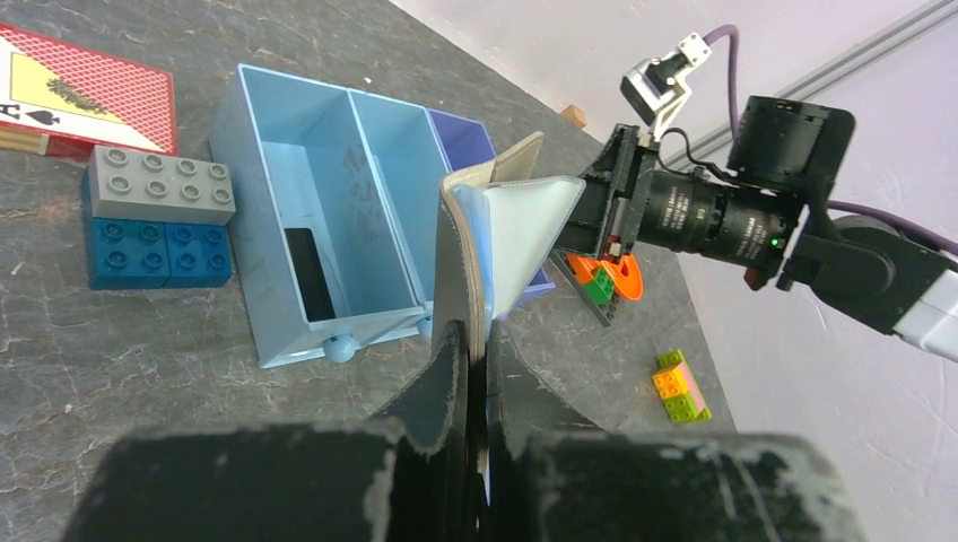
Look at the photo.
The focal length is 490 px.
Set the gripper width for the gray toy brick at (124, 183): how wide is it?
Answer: Approx. 3.5 cm.
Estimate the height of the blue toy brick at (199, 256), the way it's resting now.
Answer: Approx. 2.4 cm.
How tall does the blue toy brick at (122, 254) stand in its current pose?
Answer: Approx. 2.6 cm.
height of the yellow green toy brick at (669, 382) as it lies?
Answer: Approx. 3.2 cm.
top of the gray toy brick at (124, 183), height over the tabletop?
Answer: Approx. 4.2 cm.
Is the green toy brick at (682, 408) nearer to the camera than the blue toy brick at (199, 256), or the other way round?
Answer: The blue toy brick.
